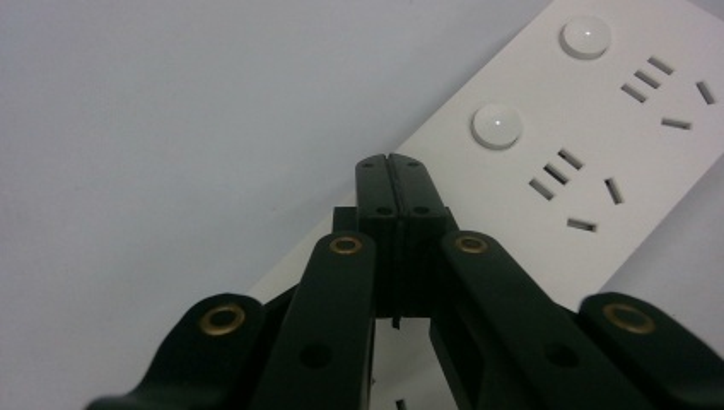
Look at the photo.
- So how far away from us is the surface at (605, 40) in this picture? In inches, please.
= 4.5
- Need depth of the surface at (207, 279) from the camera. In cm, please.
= 13.8
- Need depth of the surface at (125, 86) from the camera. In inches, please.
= 6.6
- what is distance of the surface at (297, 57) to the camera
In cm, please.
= 16.2
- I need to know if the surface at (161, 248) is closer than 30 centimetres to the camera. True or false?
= True.
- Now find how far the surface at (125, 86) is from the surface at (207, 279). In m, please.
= 0.100
